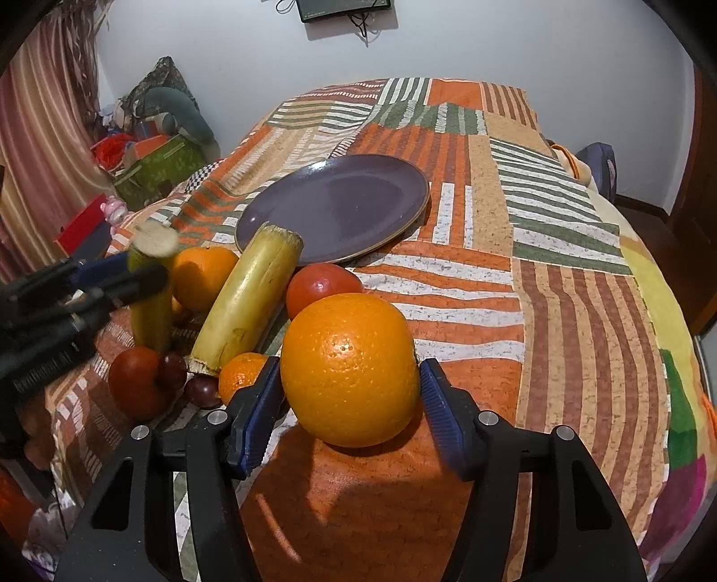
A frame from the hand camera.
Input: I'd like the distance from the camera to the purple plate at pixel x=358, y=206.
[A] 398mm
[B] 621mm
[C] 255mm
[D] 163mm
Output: [C] 255mm
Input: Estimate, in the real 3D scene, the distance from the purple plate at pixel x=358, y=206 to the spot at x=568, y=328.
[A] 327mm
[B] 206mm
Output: [B] 206mm
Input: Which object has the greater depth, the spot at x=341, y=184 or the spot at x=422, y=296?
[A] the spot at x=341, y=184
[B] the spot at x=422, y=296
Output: [A] the spot at x=341, y=184
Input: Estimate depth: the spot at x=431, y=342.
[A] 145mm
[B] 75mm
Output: [A] 145mm
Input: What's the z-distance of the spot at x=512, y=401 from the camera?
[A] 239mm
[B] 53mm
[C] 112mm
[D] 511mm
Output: [C] 112mm
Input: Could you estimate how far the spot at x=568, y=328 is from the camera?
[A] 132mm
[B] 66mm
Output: [A] 132mm
